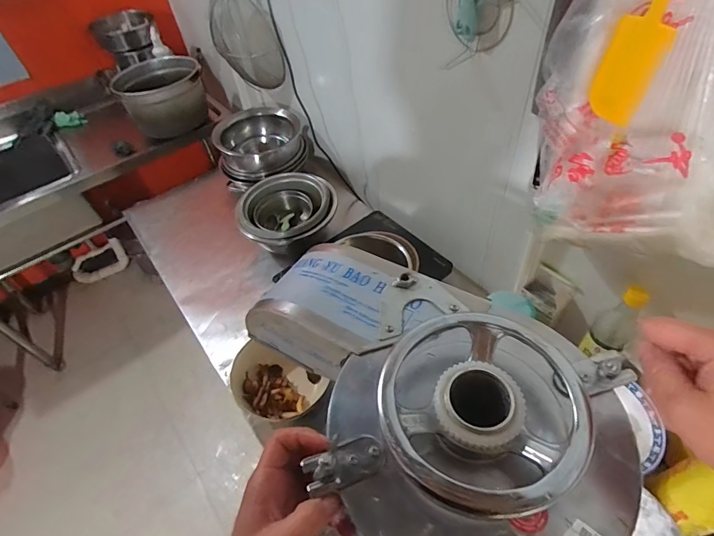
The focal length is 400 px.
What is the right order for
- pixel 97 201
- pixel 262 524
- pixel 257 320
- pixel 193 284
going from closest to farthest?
pixel 262 524 → pixel 257 320 → pixel 193 284 → pixel 97 201

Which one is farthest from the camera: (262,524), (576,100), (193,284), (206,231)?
(206,231)

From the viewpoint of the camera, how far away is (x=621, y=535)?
0.276 meters

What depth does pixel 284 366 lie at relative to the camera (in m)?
0.859

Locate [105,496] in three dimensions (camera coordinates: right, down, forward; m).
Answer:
(-0.871, 0.792, 1.400)

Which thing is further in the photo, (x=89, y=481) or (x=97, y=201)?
(x=97, y=201)

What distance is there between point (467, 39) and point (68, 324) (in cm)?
190.4

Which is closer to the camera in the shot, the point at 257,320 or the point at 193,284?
the point at 257,320

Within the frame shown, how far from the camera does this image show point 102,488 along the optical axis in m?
1.415

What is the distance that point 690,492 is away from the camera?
0.584m

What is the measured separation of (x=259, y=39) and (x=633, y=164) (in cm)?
121.8

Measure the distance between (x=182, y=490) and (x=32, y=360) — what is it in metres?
0.871

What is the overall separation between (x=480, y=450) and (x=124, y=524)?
1.508 meters

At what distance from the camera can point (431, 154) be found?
976mm

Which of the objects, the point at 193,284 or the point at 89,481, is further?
the point at 89,481

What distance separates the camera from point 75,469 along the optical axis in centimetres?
142.7

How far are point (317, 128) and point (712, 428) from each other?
1.202 m

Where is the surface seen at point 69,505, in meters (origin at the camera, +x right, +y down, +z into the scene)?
(-0.977, 0.807, 1.374)

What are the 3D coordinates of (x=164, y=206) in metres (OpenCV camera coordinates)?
(-0.597, -0.192, 1.251)

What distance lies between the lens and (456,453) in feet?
1.044

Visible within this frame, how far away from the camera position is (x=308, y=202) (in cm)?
112.4

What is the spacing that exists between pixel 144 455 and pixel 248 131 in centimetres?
124.2

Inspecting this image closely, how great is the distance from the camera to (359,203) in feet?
4.197
